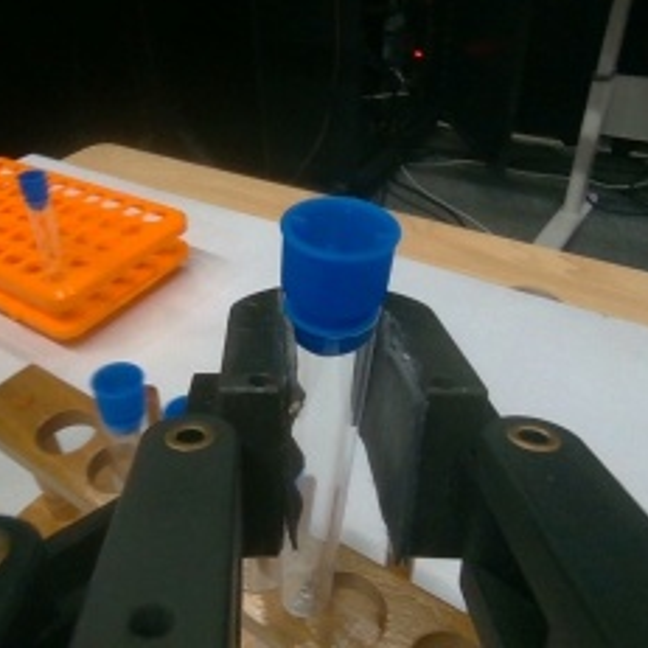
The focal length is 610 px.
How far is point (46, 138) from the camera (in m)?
1.412
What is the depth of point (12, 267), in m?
0.401
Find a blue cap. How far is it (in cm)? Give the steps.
Position in the image: (343, 234)
Endpoints: (340, 197), (340, 352)
Apparent span = 352 - 197 = 155 px
True span ≈ 1.9 cm
Distance = focal length · true span / apparent span = 610 · 1.9 / 155 = 7.5 cm
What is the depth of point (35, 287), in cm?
37.9
